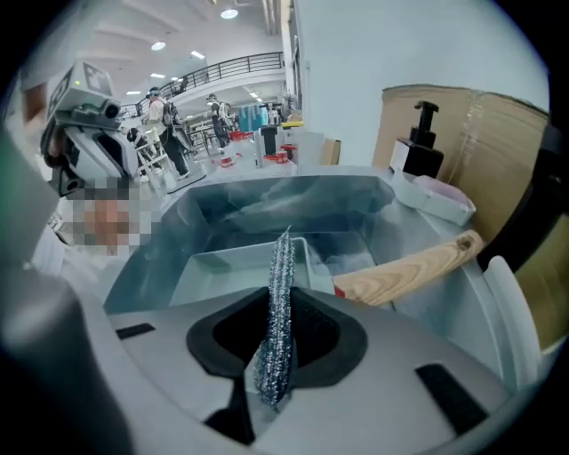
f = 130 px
Query: How far away from the viewer does the surface at (316, 114) sit? Answer in centimeters. No need to be exact. Answer in JSON.
Result: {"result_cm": 107}
Query: I'm wondering how far the surface at (297, 302) is from the surface at (191, 124). Answer in centimeters. No need to be exact. Answer in JSON.
Result: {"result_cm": 537}
Query: Tell me how far into the scene the surface at (336, 140) sits, measured from the camera. Answer in centimeters. No need to be exact. Answer in JSON.
Result: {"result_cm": 68}
Query: From this vantage point, how far off is the surface at (285, 115)? Answer in centimeters. No need to be exact. Answer in JSON.
Result: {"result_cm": 329}
Query: Would you say the surface at (191, 124) sits under 200 cm away from the camera? Answer in JSON.
Result: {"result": false}
